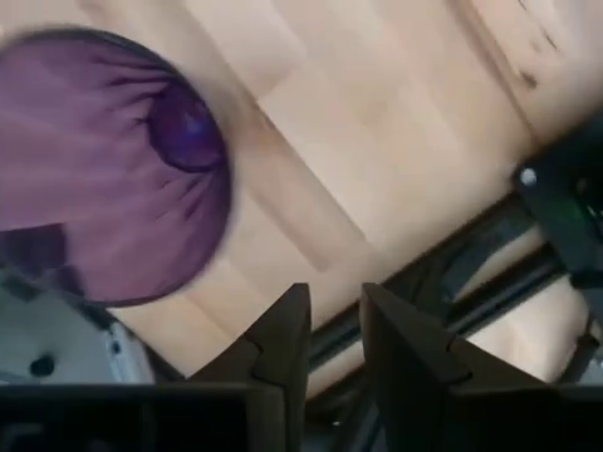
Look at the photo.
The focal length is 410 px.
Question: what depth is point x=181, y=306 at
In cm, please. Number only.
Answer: 31.7

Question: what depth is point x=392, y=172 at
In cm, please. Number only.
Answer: 28.6

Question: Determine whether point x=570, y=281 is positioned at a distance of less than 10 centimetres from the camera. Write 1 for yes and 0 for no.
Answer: 0

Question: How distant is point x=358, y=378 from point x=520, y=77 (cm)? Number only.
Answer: 25.6

